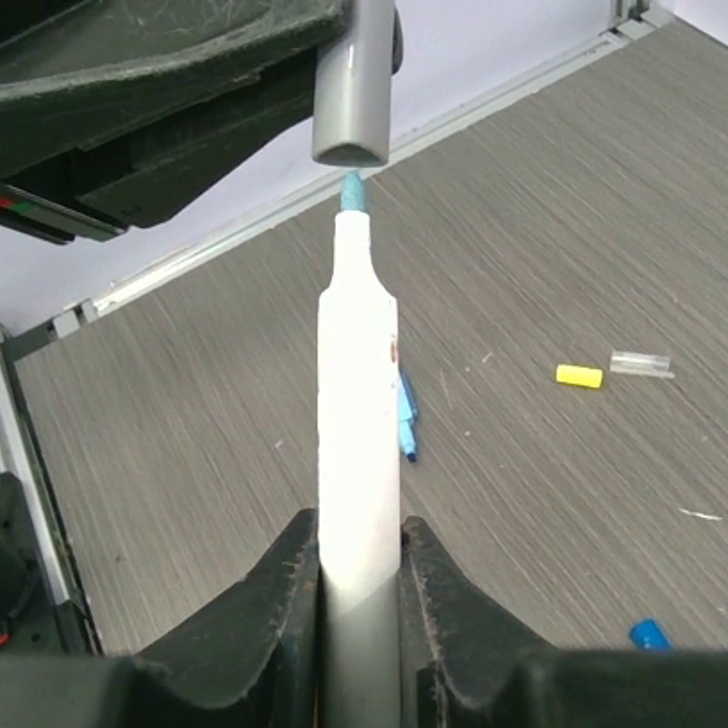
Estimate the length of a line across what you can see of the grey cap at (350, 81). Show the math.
Actual size ≈ 1.1 cm
Endpoints: (316, 77), (389, 87)
Size in the image = √((389 − 316)² + (87 − 77)²) = 74 px
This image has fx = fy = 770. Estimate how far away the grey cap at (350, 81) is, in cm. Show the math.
Depth = focal length × actual size ÷ size in the image = 770 × 1.1 ÷ 74 = 11.4 cm
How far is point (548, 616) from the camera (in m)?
0.463
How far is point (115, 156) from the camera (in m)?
0.153
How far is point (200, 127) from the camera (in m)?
0.144
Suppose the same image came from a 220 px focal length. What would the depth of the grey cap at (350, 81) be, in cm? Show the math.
Depth = focal length × actual size ÷ size in the image = 220 × 1.1 ÷ 74 = 3.3 cm
